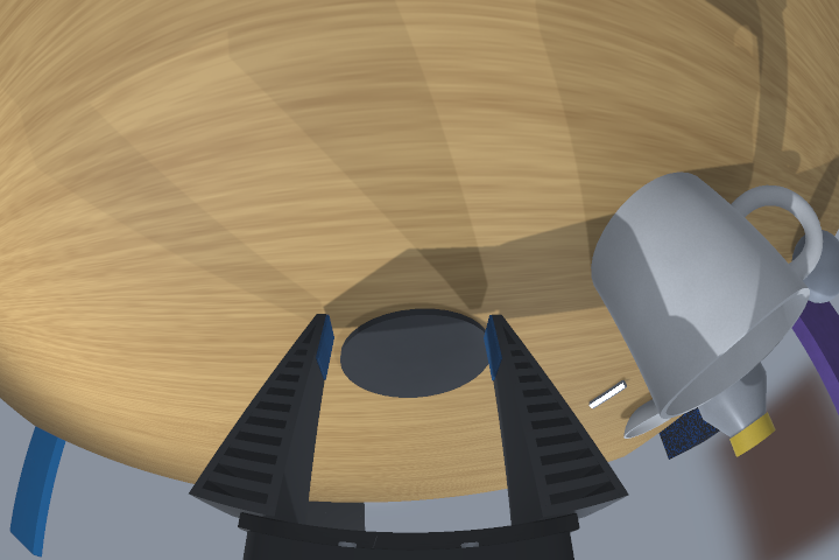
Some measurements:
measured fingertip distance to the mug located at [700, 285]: 0.124 meters
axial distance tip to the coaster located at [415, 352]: 0.005 meters
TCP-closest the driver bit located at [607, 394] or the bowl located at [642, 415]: the driver bit
